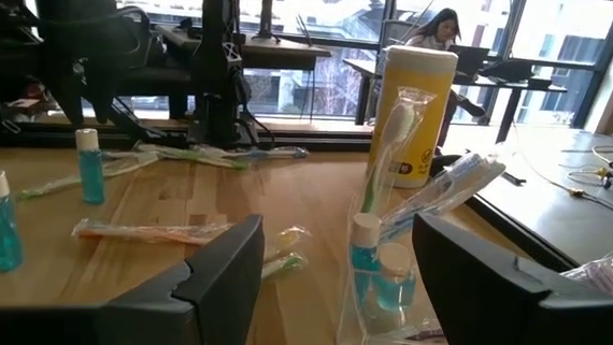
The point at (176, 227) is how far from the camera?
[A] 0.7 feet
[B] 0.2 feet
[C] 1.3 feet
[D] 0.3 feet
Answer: C
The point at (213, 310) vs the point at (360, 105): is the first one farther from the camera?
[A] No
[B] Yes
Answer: A
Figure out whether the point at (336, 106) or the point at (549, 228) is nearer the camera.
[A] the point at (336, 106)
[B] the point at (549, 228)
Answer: B
